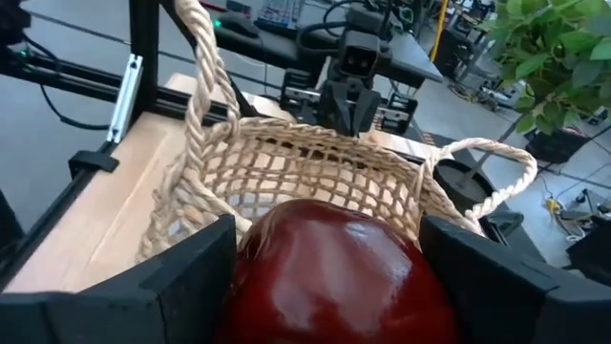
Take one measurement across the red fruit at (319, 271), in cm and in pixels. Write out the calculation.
Real size ≈ 5.5 cm
Edge pixels: (237, 271), (431, 271)
Size in the image = 431 - 237 = 194 px
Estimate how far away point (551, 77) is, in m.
0.416
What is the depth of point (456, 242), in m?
0.085
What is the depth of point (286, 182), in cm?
43.7
